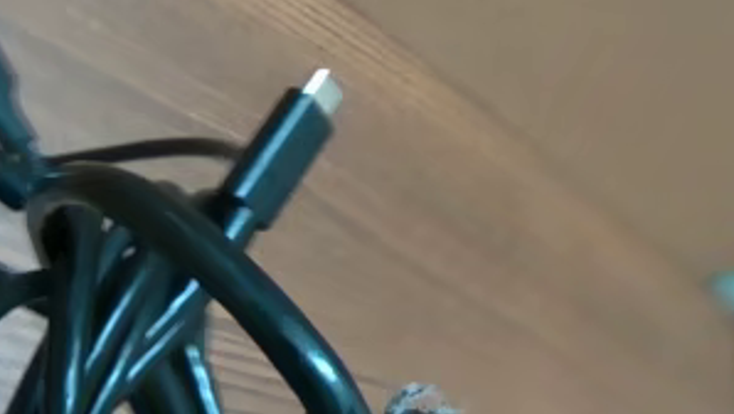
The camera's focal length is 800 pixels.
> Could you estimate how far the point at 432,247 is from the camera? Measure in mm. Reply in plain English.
Along the camera's viewing axis, the point at 432,247 is 572 millimetres out.
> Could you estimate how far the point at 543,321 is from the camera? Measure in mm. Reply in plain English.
Along the camera's viewing axis, the point at 543,321 is 642 millimetres out.
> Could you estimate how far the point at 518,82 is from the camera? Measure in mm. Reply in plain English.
Along the camera's viewing axis, the point at 518,82 is 632 millimetres out.
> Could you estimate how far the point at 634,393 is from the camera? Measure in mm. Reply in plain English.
Along the camera's viewing axis, the point at 634,393 is 709 millimetres out.
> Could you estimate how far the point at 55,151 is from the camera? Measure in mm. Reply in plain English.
Along the camera's viewing axis, the point at 55,151 is 397 millimetres out.
